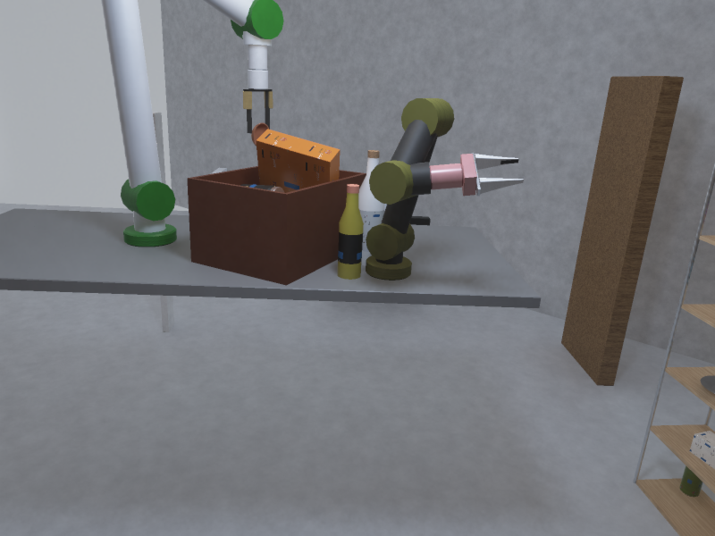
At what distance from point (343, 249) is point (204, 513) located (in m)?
1.13

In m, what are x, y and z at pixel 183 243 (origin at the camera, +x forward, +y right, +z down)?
(1.594, -0.503, -0.071)

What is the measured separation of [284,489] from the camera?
6.568 ft

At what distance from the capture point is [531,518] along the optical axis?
6.317ft

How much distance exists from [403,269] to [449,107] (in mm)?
401

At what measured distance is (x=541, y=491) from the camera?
205.7cm

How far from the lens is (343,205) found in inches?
58.75

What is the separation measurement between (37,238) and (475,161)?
48.39 inches

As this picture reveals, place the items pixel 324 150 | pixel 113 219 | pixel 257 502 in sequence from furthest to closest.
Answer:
1. pixel 257 502
2. pixel 113 219
3. pixel 324 150

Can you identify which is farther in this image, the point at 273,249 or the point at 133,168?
the point at 133,168

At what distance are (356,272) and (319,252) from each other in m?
0.12

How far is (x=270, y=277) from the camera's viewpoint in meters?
1.33

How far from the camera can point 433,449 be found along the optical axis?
2.26 metres

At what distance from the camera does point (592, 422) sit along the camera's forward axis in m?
2.51

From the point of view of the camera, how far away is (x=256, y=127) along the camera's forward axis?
174.2 centimetres

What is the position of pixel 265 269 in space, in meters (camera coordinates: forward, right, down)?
(1.330, -0.221, 0.003)

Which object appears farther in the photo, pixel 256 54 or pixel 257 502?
pixel 257 502
